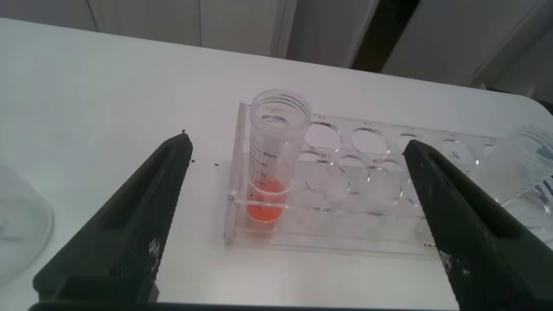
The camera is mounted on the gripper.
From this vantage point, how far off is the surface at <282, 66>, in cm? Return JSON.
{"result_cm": 34.7}
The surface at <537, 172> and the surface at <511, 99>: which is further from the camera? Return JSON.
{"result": "surface at <511, 99>"}
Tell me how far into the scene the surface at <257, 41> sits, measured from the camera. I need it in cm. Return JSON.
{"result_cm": 85.4}
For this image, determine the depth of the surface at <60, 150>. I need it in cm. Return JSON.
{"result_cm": 22.9}
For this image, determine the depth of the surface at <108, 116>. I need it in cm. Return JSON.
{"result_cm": 25.8}
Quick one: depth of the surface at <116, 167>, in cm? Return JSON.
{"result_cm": 23.0}
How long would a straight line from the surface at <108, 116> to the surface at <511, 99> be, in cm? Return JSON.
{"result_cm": 51.2}
